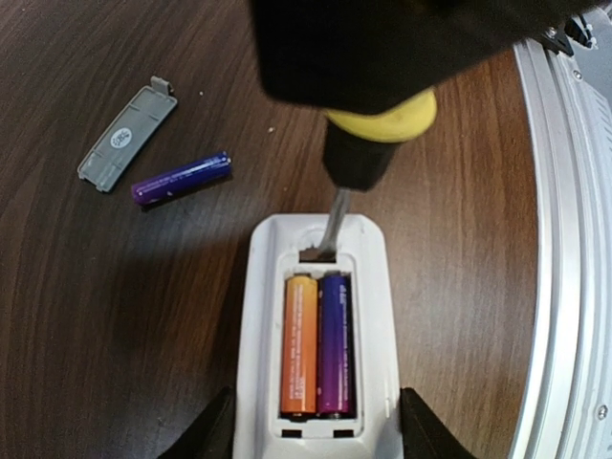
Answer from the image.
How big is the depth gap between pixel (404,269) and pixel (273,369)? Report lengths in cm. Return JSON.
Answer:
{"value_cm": 5.0}
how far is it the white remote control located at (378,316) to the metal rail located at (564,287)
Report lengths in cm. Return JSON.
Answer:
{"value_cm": 13.6}
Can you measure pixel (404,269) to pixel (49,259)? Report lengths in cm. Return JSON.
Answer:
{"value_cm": 16.1}
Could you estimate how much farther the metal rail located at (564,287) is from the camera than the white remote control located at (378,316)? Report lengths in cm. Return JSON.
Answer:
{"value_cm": 5.1}
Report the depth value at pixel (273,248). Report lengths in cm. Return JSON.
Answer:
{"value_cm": 11.0}
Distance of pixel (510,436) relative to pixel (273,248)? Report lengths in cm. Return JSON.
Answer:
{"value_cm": 15.1}
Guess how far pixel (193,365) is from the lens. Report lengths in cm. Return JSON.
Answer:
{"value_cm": 11.3}
